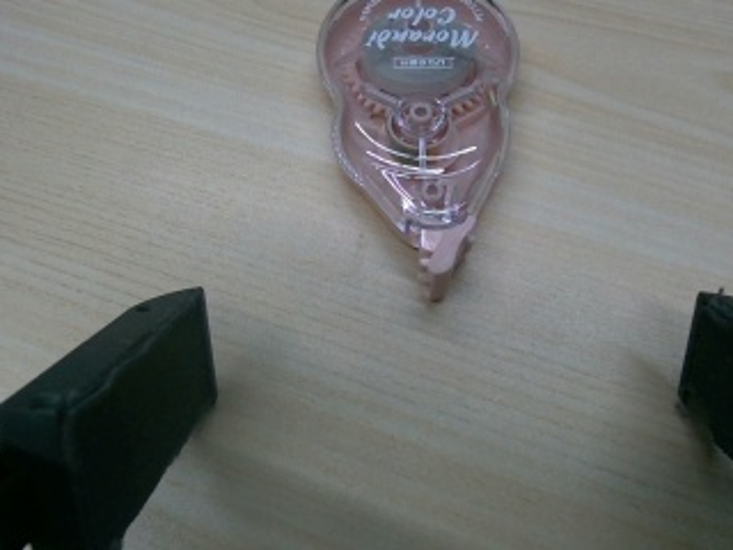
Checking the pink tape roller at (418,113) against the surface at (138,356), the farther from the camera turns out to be the pink tape roller at (418,113).
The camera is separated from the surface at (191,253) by 12 cm.
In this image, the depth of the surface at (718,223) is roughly 11 cm.
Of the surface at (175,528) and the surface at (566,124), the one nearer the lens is the surface at (175,528).
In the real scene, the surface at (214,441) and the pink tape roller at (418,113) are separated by 8 cm, point to point.
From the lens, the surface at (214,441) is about 10 cm away.
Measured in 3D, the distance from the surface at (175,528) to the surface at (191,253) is 6 cm.
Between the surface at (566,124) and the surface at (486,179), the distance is 4 cm.
